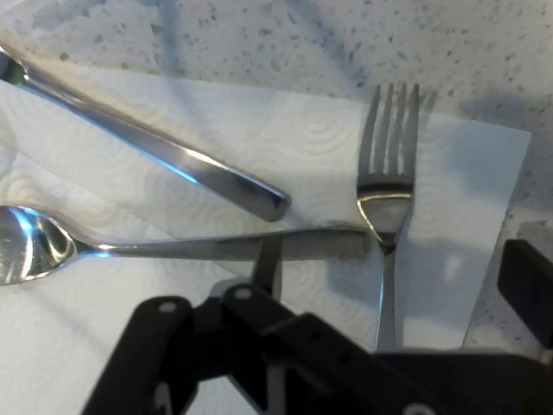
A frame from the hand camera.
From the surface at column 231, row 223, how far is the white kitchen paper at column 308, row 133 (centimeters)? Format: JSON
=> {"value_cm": 5.5}
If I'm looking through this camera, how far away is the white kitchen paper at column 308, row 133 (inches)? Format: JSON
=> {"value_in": 7.2}
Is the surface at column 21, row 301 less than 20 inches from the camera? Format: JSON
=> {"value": true}
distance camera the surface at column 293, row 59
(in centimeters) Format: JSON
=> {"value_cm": 17.4}
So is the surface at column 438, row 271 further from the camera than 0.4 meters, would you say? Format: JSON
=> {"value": false}
